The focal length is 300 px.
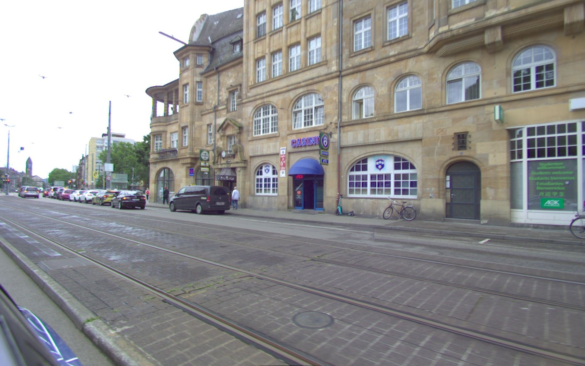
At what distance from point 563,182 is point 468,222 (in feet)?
12.0

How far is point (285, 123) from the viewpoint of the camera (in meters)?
21.4

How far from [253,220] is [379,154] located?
7.86 meters

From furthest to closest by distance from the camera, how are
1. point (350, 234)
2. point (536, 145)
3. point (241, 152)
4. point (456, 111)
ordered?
point (241, 152), point (456, 111), point (536, 145), point (350, 234)

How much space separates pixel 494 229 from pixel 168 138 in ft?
98.6

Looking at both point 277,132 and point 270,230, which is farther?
point 277,132

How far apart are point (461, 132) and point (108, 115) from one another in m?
42.2

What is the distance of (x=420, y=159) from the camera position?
607 inches

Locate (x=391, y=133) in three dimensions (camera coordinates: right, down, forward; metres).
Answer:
(5.53, -2.52, 16.28)

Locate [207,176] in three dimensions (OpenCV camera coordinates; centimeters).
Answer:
(-733, -50, 2785)

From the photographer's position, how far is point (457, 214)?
14.5 metres

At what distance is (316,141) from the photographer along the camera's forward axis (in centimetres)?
1947

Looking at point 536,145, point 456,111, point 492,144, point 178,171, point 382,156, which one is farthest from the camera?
point 178,171

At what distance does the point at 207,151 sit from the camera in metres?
27.5

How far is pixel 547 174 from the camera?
12.1 m

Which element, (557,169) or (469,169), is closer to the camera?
(557,169)

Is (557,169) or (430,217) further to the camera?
(430,217)

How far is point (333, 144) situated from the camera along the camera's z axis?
18.7 meters

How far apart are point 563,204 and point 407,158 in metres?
6.37

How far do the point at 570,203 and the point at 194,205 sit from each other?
1877cm

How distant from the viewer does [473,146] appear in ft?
45.1

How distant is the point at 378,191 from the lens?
686 inches

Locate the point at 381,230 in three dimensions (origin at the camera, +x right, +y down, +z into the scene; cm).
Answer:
(407, 207, 1327)
